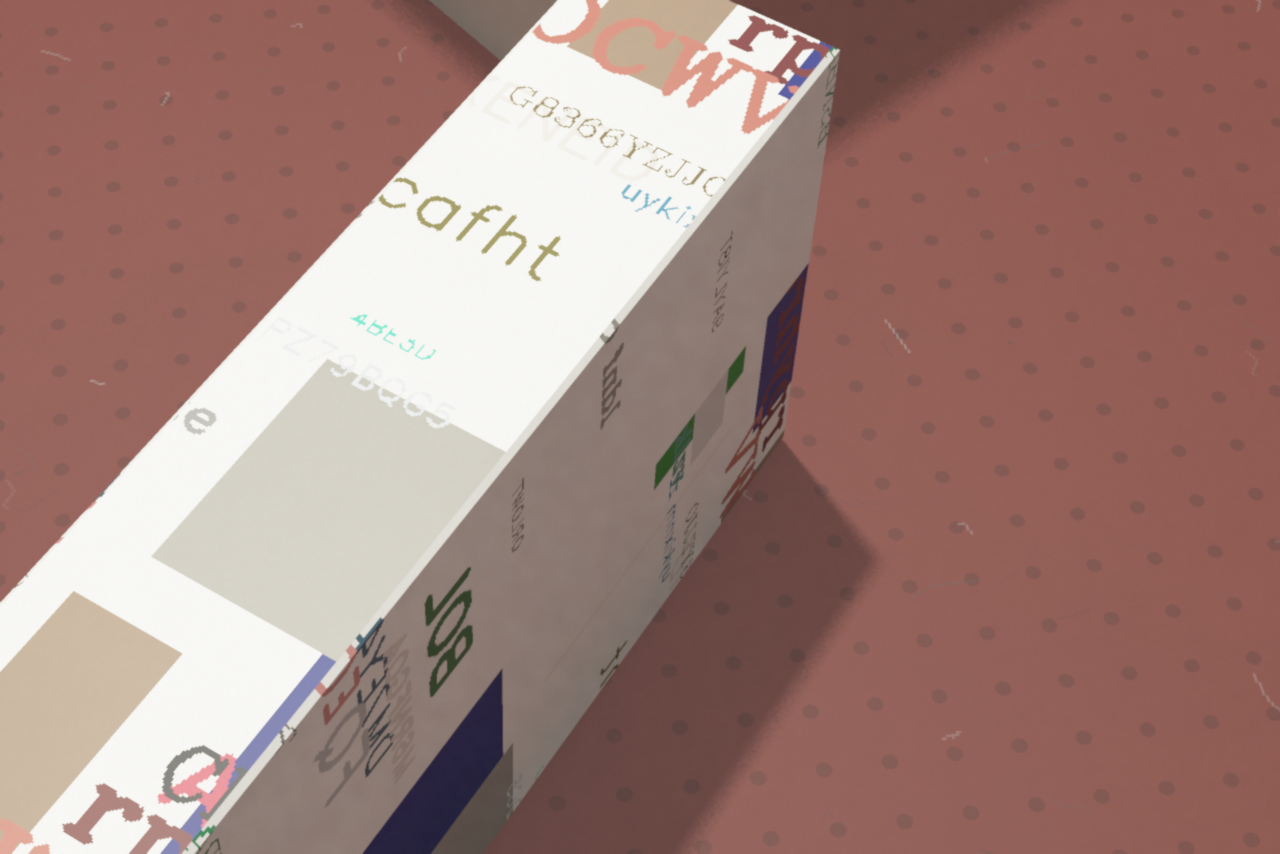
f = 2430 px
### what depth is the spot at pixel (x=269, y=660) at
Use inches. Leave out the unit.
10.7

### camera to the spot at pixel (x=125, y=189) distance pls
Use inches. Leave out the unit.
17.1

### The spot at pixel (x=732, y=490) is it farther from camera than the spot at pixel (x=404, y=599)? (yes/no)
Yes

### depth of the spot at pixel (x=1220, y=535)
Use inches. Leave out the unit.
15.7

### Estimate the distance between the camera and the spot at pixel (x=446, y=108). Use inches. Leave out the unit.
17.7

### Estimate, in the real 3D scene, the distance from the spot at pixel (x=125, y=189) to the spot at pixel (x=446, y=108). Use inches. Leave out the unit.
2.4

